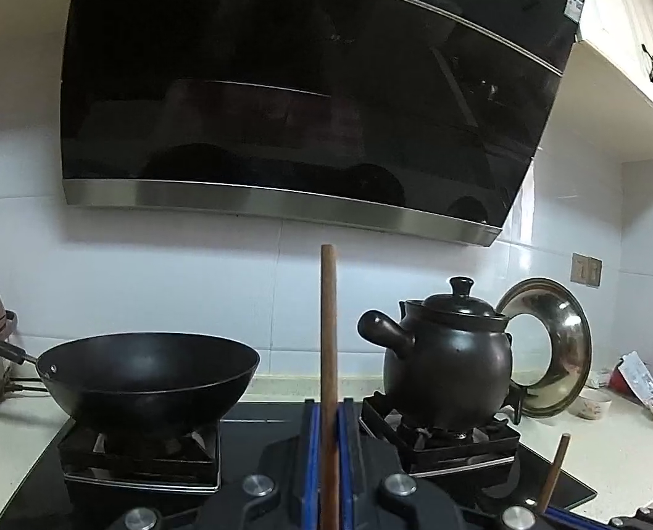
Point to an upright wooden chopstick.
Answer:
(329, 356)

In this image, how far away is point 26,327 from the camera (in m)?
0.64

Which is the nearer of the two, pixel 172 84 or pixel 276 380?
pixel 172 84

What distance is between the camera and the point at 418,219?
0.76 meters

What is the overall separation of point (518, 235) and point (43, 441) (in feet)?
3.79

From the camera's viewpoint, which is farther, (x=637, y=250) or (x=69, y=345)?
(x=637, y=250)

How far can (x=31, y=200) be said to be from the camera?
2.077 ft

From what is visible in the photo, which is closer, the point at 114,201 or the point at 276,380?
the point at 114,201

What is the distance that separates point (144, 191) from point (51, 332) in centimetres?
37.6

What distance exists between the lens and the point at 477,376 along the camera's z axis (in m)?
0.49

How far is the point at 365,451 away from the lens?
88 mm

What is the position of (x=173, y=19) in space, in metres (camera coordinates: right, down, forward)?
(-0.232, -0.389, 0.466)

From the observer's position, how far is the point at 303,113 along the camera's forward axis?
1.970 ft

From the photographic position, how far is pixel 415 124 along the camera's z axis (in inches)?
25.26

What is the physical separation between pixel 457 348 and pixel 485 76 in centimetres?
49.2

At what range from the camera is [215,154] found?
609mm

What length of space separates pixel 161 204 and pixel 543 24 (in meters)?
0.80

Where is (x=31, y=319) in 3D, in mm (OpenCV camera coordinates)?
(-639, 93, 639)
